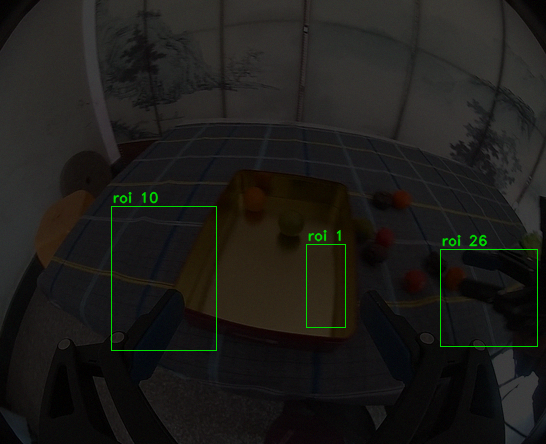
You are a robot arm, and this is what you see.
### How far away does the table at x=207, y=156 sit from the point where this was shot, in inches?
18.5 in.

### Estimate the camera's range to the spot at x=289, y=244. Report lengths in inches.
11.6 in.

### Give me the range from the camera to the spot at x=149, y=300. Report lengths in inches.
8.7 in.

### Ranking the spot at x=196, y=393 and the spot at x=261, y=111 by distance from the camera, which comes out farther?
The spot at x=261, y=111.

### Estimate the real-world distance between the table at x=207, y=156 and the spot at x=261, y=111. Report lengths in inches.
28.5 in.

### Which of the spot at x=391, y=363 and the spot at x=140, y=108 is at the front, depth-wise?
The spot at x=391, y=363.

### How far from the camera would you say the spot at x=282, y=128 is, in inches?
24.1 in.

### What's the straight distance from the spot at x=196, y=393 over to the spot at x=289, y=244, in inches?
28.2 in.

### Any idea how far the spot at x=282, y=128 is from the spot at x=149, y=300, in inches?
22.6 in.

